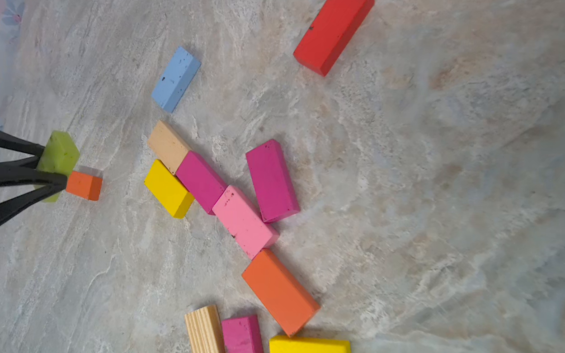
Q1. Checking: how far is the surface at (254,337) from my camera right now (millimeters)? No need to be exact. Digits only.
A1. 240

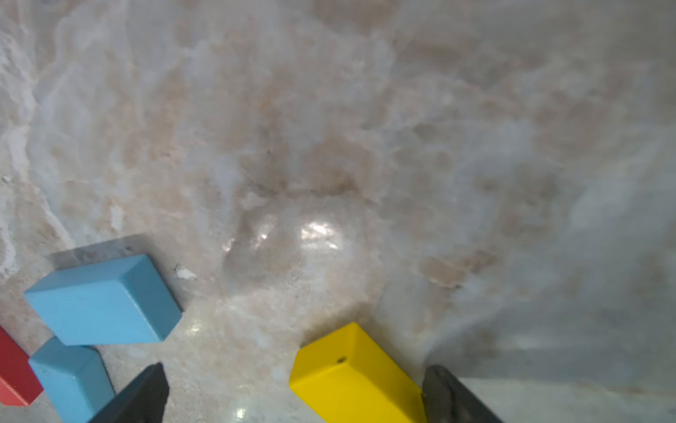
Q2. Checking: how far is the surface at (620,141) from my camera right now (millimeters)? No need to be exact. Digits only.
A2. 69

